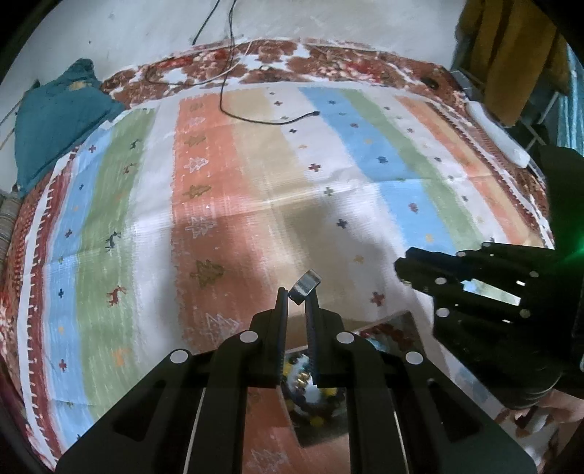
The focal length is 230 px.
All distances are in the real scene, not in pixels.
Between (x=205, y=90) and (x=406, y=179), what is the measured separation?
541mm

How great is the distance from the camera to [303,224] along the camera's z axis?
0.30 metres

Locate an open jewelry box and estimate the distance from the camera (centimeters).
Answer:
[387,330], 21.6 centimeters

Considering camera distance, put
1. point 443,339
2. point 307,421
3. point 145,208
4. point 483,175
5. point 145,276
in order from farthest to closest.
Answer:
point 483,175
point 145,208
point 145,276
point 307,421
point 443,339

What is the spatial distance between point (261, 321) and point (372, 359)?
0.05 metres

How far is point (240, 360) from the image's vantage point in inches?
2.54

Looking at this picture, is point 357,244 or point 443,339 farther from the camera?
point 357,244

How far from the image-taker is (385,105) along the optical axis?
21.23 inches

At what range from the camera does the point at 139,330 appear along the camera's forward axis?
0.20 m

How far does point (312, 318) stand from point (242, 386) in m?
0.04

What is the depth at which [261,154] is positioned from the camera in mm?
360

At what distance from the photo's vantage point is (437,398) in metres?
0.04

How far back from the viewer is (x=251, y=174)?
1.102 feet

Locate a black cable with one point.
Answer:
[260,122]

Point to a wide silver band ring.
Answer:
(305,286)

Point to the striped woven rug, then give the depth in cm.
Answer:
(256,190), 32.1 cm

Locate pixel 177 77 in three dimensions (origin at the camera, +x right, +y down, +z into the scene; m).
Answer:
(-0.370, -0.511, 0.488)

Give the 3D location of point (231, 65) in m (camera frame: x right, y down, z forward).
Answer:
(-0.207, -0.567, 0.540)

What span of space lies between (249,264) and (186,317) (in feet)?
0.33

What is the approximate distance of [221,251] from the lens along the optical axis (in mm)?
268

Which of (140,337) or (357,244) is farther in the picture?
(357,244)
